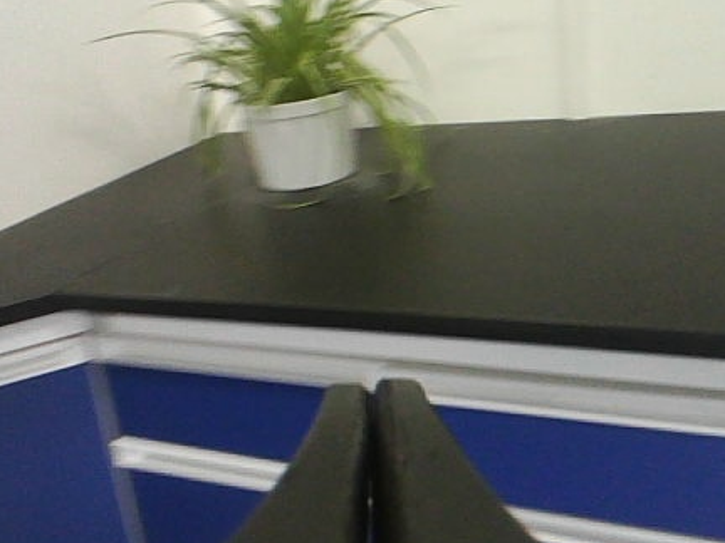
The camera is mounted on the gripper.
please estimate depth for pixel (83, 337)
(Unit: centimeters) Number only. 96.8
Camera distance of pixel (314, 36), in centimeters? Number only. 110.6
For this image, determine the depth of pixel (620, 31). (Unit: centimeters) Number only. 127.1
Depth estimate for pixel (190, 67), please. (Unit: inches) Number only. 60.7
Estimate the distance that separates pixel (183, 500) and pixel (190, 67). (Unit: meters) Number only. 0.843
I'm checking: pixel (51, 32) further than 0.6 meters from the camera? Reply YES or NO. YES
